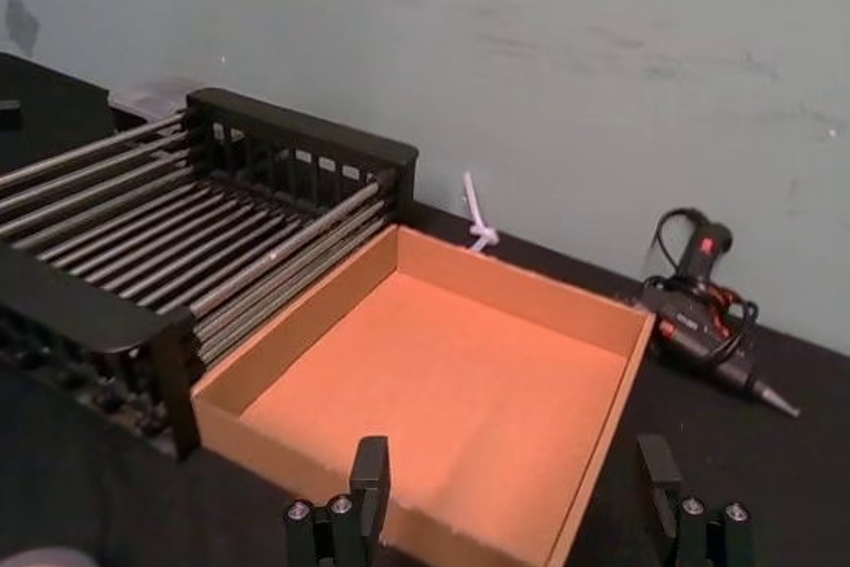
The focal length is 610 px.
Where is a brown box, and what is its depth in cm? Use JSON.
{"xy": [288, 358], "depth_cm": 37.0}
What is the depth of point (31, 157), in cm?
56.2
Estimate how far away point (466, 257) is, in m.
0.442
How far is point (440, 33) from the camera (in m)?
0.491
